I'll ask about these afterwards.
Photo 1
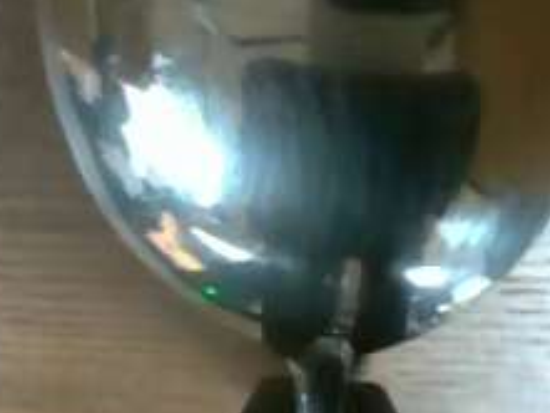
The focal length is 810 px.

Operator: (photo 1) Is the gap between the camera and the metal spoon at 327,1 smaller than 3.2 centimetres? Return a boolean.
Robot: False
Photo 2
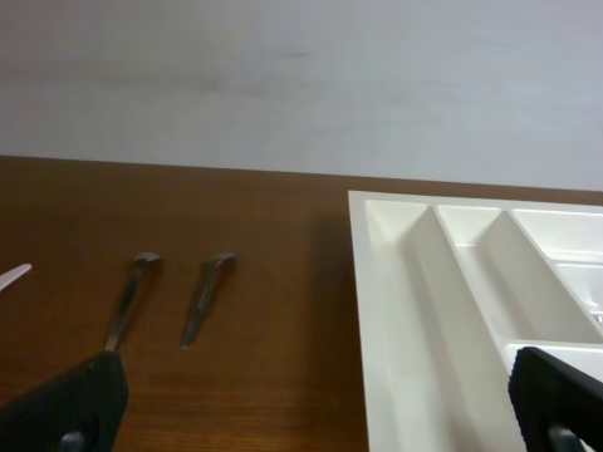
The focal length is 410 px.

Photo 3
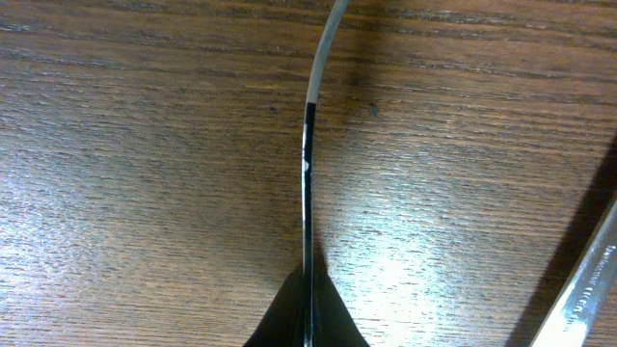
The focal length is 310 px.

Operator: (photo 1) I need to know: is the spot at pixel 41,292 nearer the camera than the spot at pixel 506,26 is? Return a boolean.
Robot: False
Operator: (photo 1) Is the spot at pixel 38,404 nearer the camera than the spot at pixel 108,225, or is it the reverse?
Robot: The spot at pixel 108,225
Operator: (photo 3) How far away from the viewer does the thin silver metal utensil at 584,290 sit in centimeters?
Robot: 8.6 centimetres
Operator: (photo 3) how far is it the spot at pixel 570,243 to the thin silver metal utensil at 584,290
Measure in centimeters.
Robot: 1.5 centimetres
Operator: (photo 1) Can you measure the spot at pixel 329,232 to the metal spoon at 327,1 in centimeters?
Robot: 2.1 centimetres
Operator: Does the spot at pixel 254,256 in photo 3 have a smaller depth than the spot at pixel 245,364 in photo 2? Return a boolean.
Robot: True
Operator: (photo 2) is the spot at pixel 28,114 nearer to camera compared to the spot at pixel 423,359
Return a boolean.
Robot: False
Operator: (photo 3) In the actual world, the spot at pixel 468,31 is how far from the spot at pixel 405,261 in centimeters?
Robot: 5.8 centimetres
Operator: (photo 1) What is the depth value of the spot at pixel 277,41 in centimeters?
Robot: 6.4 centimetres
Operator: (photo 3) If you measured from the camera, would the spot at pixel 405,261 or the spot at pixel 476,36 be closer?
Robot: The spot at pixel 476,36
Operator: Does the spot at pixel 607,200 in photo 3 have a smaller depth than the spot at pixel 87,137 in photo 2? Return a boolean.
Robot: True
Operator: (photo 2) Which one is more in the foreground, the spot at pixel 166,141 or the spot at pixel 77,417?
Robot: The spot at pixel 77,417
